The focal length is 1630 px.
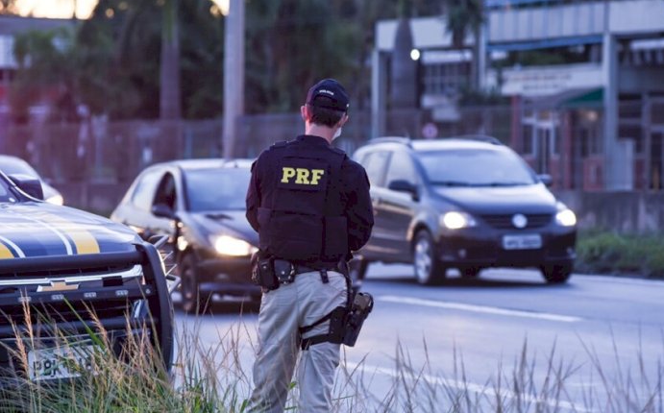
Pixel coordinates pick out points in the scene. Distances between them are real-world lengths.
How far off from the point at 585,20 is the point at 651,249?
27.9 metres

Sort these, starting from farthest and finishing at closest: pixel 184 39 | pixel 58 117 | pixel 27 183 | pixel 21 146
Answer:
pixel 58 117
pixel 184 39
pixel 21 146
pixel 27 183

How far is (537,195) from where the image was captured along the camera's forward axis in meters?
19.0

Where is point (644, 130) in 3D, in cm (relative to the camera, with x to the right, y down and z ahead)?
(504, -123, 2631)

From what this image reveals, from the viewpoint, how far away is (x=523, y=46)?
167 ft

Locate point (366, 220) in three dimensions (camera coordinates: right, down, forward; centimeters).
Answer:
(15, 6, 689)

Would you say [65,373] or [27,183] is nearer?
[65,373]

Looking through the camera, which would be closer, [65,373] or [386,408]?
[386,408]

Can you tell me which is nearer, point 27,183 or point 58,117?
point 27,183

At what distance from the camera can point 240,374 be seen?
7.05 metres

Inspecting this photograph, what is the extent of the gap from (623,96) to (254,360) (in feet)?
142

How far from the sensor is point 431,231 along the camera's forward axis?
18.7 meters

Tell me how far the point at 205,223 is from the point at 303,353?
9020mm

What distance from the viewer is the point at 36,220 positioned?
800 centimetres

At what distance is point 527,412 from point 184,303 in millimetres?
11001

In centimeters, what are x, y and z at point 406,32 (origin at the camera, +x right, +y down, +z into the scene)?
(210, -489, 4570)

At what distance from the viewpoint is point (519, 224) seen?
1847 centimetres

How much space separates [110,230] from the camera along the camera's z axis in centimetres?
794

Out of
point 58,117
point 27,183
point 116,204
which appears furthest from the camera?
point 58,117

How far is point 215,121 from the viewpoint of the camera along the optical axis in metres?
37.4

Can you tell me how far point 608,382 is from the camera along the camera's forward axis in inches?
221

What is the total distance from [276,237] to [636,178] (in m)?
19.8

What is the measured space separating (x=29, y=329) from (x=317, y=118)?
156cm
